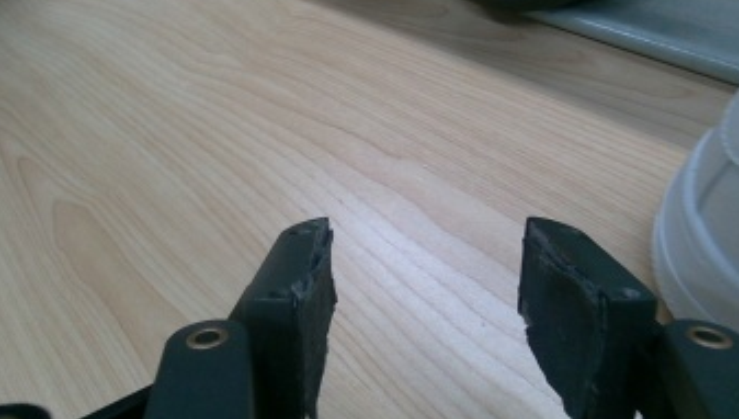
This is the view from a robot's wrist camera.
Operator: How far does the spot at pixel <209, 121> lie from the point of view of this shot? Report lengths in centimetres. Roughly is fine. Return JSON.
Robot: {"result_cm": 27}
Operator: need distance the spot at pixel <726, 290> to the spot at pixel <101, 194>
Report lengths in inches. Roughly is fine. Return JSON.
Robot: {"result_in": 11}
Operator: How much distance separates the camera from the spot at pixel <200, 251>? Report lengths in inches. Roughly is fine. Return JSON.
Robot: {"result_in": 9}
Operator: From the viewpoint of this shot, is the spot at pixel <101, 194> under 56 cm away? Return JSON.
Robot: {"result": true}
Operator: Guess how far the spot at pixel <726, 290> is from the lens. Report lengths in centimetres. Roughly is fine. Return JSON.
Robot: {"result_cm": 12}
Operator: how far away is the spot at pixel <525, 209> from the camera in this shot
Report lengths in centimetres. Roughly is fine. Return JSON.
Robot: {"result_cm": 19}
